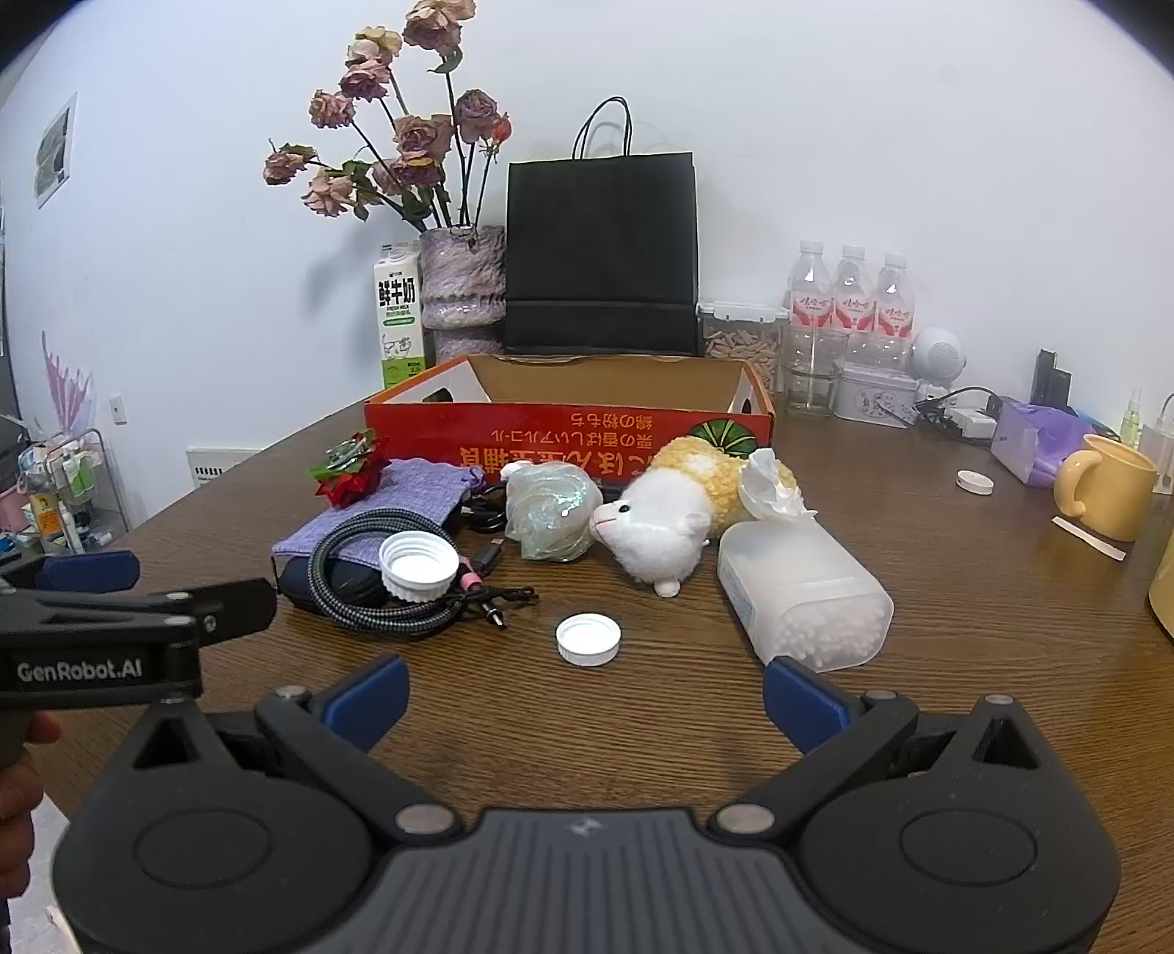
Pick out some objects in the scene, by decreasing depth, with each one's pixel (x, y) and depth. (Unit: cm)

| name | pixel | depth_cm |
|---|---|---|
| milk carton | [397, 273] | 72.9 |
| clear plastic bottle | [810, 301] | 64.6 |
| black paper bag | [602, 257] | 64.5 |
| clear plastic bottle | [853, 293] | 64.4 |
| clear plastic bottle | [890, 344] | 64.2 |
| translucent plastic container | [753, 334] | 64.0 |
| purple tissue pack | [1032, 442] | 43.5 |
| white plastic lid | [976, 483] | 43.1 |
| red cardboard box | [607, 416] | 38.0 |
| purple cloth | [431, 490] | 35.8 |
| white plush toy | [658, 531] | 28.5 |
| white plastic lid | [414, 562] | 27.0 |
| white plastic lid | [584, 640] | 25.7 |
| translucent plastic container | [795, 591] | 23.1 |

